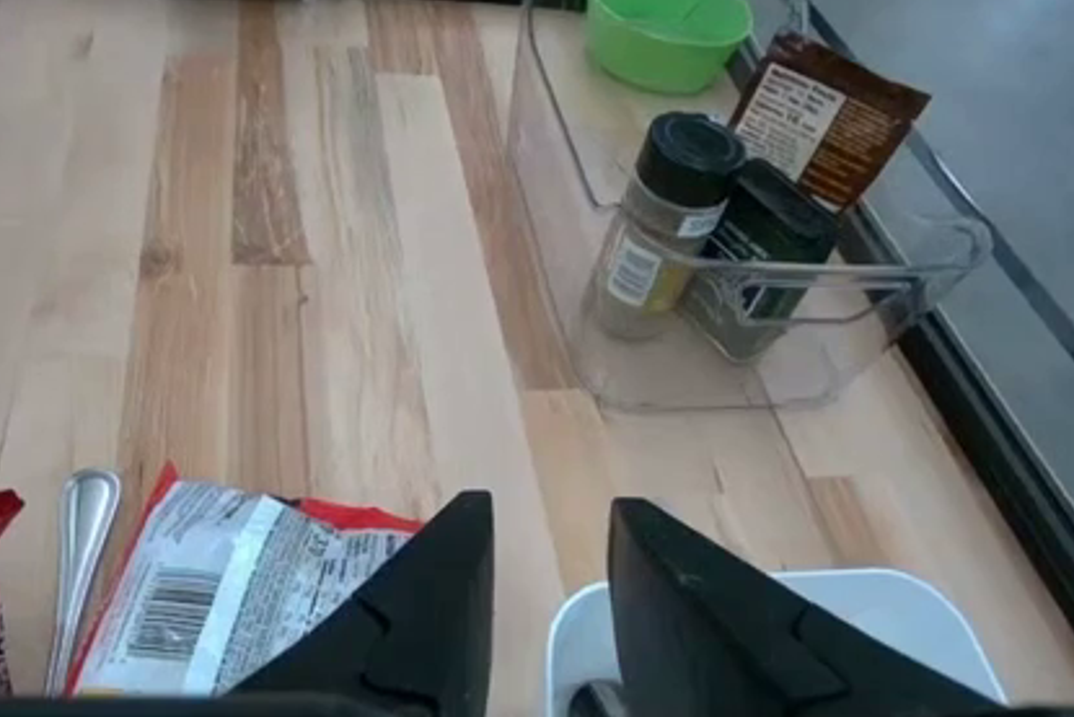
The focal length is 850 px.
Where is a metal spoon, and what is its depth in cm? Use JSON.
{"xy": [94, 485], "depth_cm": 33.2}
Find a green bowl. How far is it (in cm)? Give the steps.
Position in the image: (668, 19)
Endpoints: (588, 24), (748, 34)
Span in pixels = sqrt((748 - 588)^2 + (34 - 24)^2) = 160 px
Physical span ≈ 10.7 cm
Depth = focal length * physical span / span in pixels = 850 * 10.7 / 160 = 56.8 cm
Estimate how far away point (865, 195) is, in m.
0.51
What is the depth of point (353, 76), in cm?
54.7
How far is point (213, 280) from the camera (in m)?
0.41
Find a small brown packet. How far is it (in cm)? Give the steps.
Position in the image: (824, 120)
Endpoints: (755, 75), (889, 159)
Span in pixels = sqrt((889 - 755)^2 + (159 - 75)^2) = 158 px
Physical span ≈ 7.8 cm
Depth = focal length * physical span / span in pixels = 850 * 7.8 / 158 = 42.0 cm
